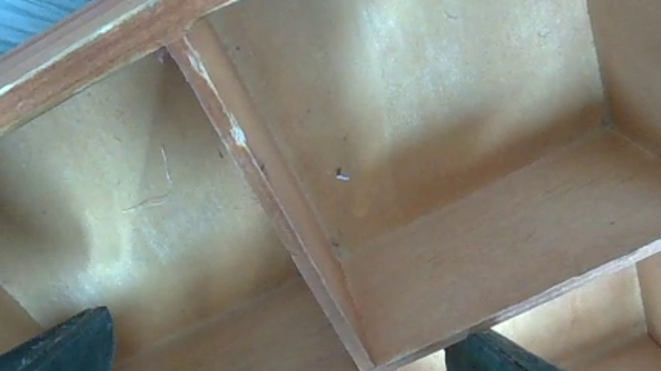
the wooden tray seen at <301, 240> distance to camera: 11 centimeters
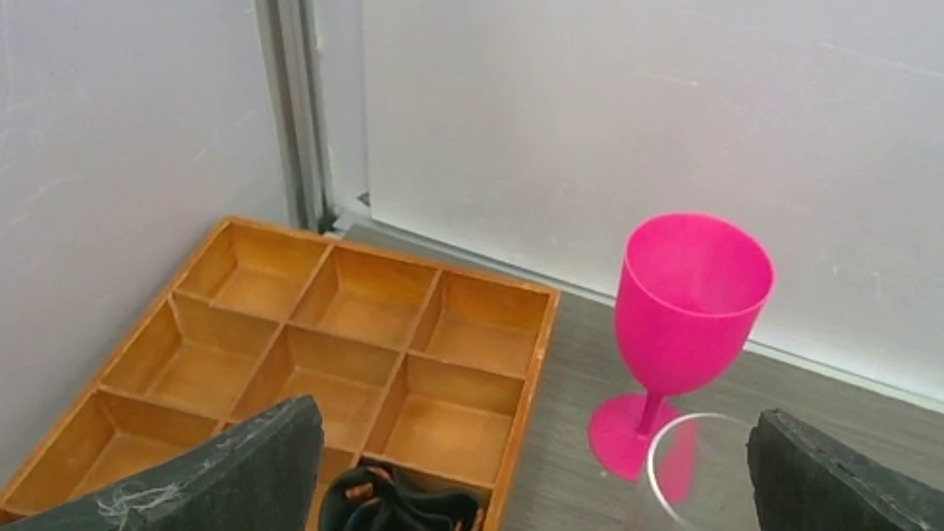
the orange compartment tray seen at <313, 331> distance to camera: 50 centimeters
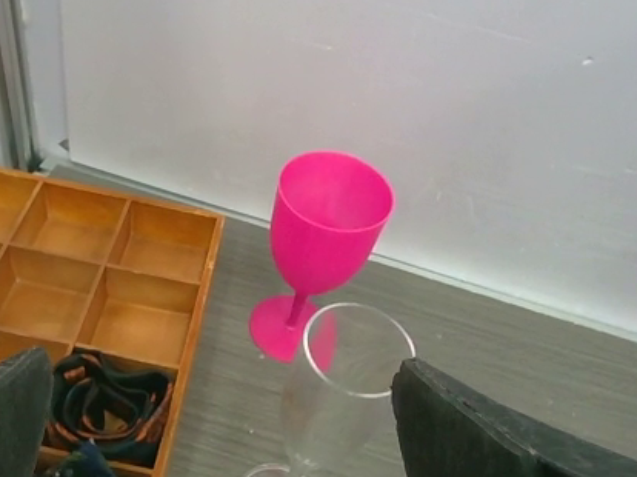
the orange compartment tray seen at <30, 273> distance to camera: 53 centimeters
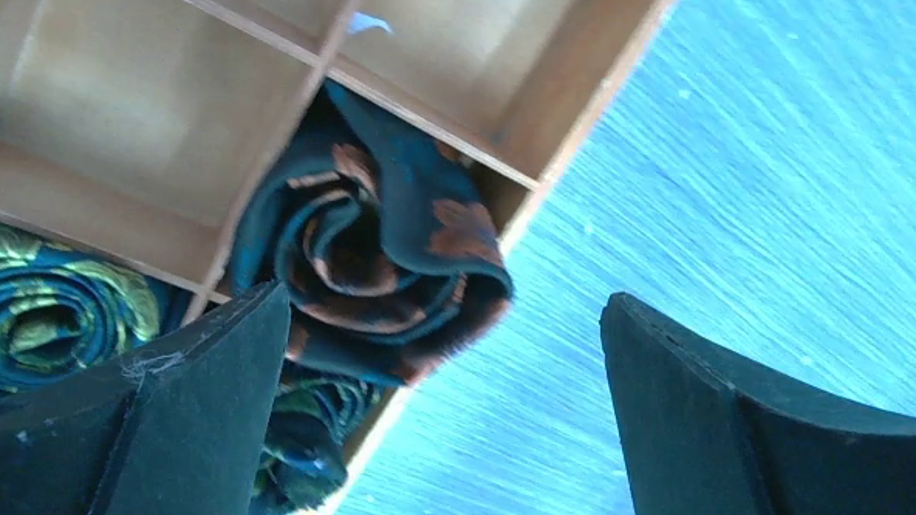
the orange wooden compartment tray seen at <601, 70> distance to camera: 20 centimeters
